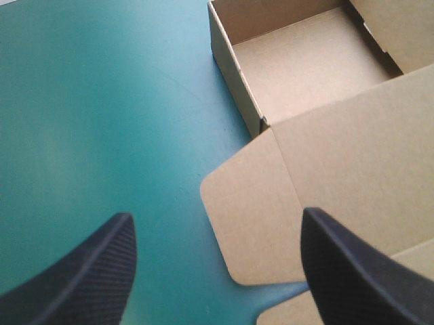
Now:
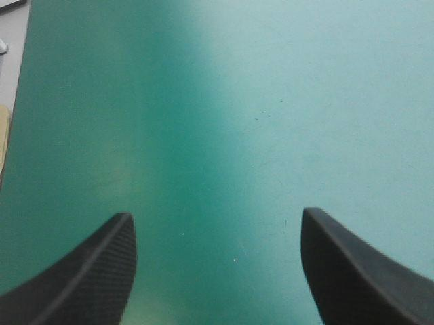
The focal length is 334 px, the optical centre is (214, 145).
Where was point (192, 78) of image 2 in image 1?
[105, 161]
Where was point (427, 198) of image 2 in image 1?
hidden
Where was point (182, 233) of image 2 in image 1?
out of view
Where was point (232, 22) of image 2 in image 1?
[142, 90]
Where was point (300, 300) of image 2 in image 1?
out of view
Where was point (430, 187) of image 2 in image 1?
hidden
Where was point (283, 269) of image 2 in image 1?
out of view
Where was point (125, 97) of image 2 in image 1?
[32, 188]
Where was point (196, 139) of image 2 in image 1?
hidden
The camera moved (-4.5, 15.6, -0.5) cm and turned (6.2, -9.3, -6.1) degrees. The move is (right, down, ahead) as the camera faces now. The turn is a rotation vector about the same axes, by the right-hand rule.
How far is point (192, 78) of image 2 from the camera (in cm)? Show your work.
Match in image 1: (105, 161)
Lens distortion: small
Corrected for the turn = (105, 161) rotated by (-6.2, 9.3, 6.1) degrees = (159, 188)
Shift in y = 188 - 78 = 110 px
Pixels from centre = 188 - 145 = 43 px
Depth = (focal length × move down - pixels from centre × move ahead) / shift = (334 × 15.6 - 43 × (-0.5)) / 110 = (5210.4 - (-21.5)) / 110 = 5231.9 / 110 = 47.6 cm
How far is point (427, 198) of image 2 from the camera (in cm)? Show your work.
Match in image 1: hidden, so can't triangulate
Estimated depth ≈ 34.3 cm
